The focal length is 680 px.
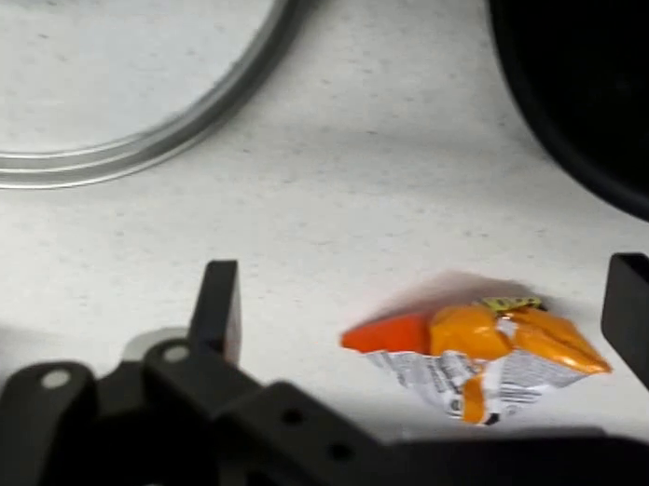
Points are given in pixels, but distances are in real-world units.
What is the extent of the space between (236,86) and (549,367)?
0.711 feet

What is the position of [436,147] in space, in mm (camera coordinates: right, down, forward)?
(53, -45, 321)

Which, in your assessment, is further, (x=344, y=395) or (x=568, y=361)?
(x=344, y=395)

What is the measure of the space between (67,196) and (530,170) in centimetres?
22.8

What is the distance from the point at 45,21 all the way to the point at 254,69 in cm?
8.6

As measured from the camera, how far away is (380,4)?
0.882 ft

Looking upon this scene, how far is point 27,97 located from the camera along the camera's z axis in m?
0.291

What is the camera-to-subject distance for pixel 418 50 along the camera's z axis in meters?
0.285

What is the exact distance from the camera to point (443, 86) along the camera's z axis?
29.7 centimetres

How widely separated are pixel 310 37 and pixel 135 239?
5.81 inches

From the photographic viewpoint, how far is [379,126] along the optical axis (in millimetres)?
311

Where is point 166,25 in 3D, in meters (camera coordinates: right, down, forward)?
(-0.064, -0.089, 0.271)

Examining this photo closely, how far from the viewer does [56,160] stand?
0.317 metres

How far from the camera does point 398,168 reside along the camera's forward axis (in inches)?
12.94

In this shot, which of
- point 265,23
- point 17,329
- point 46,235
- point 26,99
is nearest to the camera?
point 265,23

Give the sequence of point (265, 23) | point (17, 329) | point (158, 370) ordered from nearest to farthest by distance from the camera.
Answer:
point (158, 370)
point (265, 23)
point (17, 329)

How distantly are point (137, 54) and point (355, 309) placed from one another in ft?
0.637

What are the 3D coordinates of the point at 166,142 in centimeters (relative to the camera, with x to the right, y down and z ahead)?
(-7.2, -4.6, 30.6)

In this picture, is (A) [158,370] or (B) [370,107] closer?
(A) [158,370]

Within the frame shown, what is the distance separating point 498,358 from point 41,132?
241mm

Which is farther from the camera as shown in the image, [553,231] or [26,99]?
[553,231]

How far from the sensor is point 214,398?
0.330ft

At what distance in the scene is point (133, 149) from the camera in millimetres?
309
